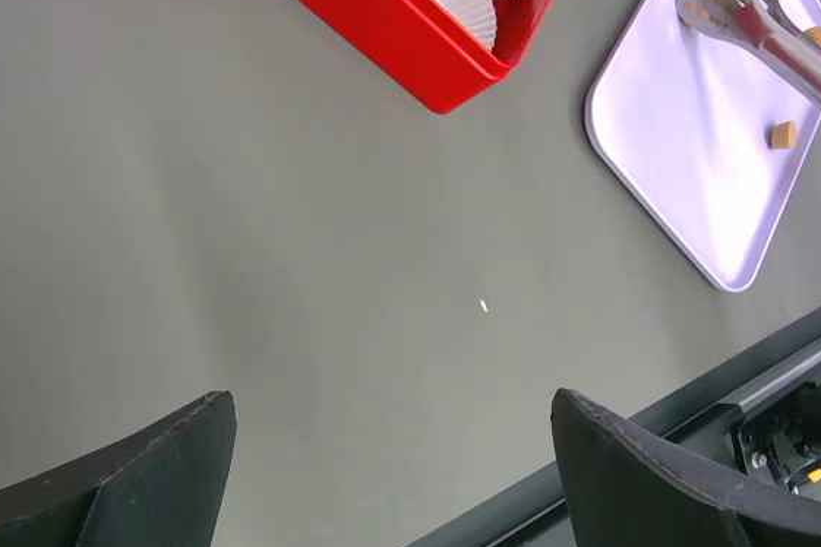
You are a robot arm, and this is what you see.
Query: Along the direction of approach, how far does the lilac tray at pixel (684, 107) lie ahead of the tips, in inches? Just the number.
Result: 13.8
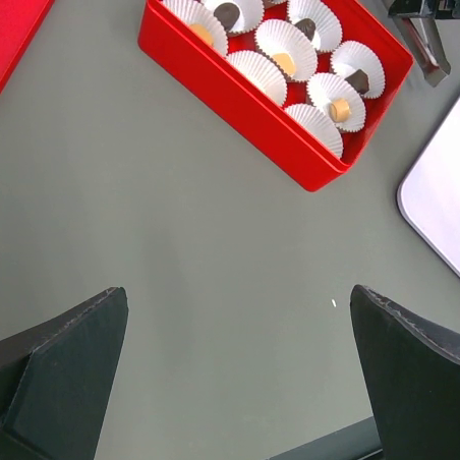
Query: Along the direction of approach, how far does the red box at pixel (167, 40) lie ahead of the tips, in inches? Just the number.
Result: 11.9
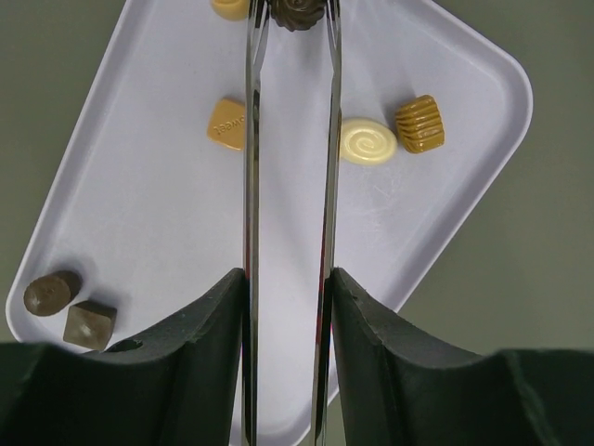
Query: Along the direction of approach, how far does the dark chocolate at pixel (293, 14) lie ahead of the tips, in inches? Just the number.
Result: 4.9
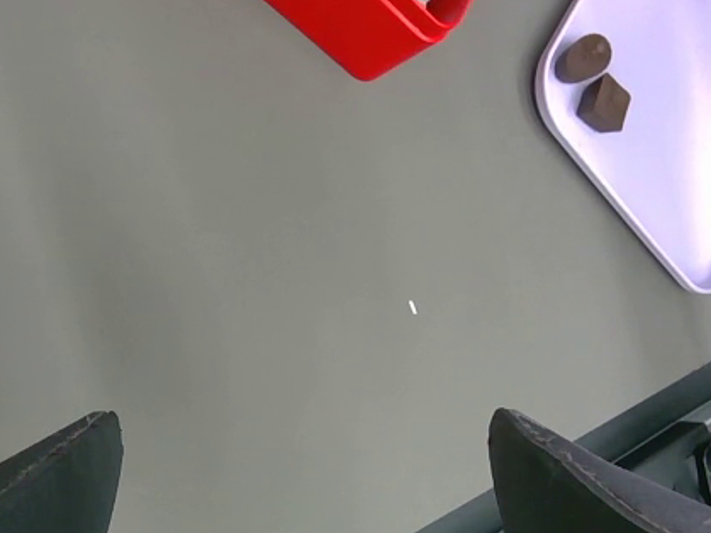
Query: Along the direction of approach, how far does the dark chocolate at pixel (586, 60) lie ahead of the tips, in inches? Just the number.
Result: 11.9
